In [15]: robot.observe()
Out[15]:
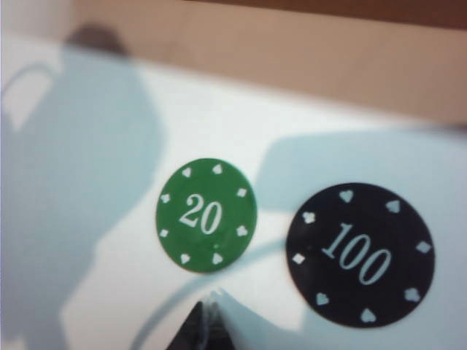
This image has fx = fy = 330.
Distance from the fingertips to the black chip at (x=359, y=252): 0.045 metres.
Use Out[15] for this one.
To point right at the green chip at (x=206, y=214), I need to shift 0.002 metres left and 0.011 metres up.
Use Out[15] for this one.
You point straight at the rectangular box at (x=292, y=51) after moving 0.026 metres right and 0.059 metres up.
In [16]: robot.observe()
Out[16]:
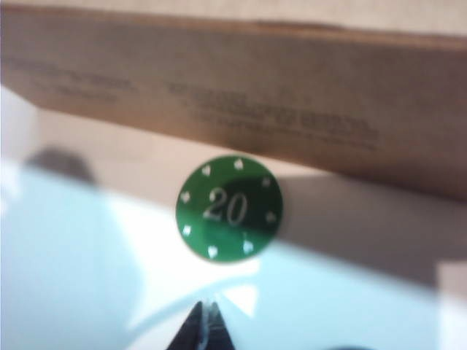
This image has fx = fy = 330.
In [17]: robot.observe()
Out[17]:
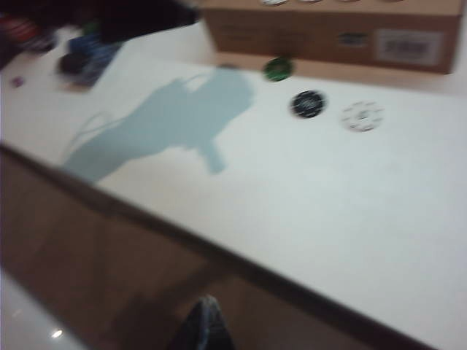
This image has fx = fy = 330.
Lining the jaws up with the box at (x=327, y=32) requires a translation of 0.100 metres right and 0.024 metres up.
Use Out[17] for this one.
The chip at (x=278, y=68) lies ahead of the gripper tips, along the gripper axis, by 0.360 metres.
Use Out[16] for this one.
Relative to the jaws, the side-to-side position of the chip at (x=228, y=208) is 0.005 metres right.
